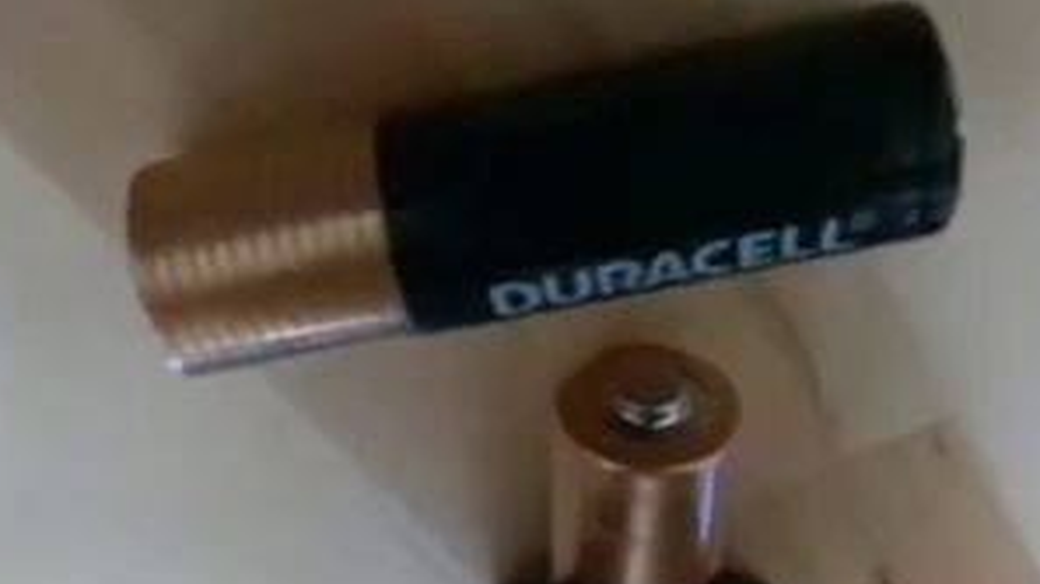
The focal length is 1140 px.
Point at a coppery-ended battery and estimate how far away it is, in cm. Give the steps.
Location: (716, 162)
Edge pixels: (136, 283), (955, 111)
Apparent size = √((955 − 136)² + (283 − 111)²) = 837 px
Physical size ≈ 4.4 cm
Depth = focal length × physical size / apparent size = 1140 × 4.4 / 837 = 6.0 cm
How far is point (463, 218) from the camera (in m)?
0.060
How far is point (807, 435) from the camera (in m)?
0.079
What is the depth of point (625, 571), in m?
0.084
